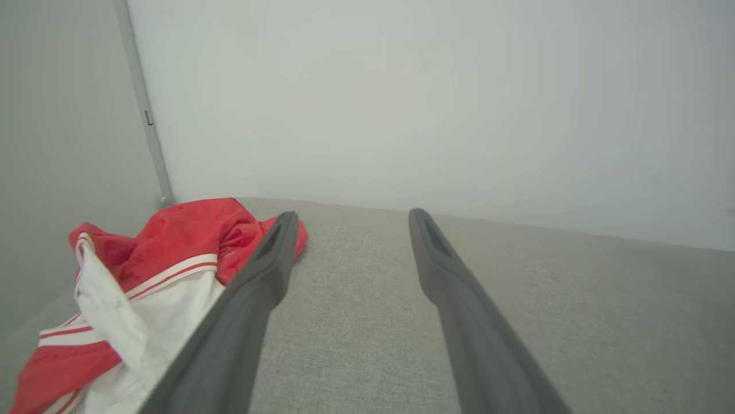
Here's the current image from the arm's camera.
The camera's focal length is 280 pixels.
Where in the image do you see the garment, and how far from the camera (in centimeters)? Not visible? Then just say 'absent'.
x=150, y=276, 25 cm

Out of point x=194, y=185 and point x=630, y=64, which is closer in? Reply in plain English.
Should be point x=630, y=64.

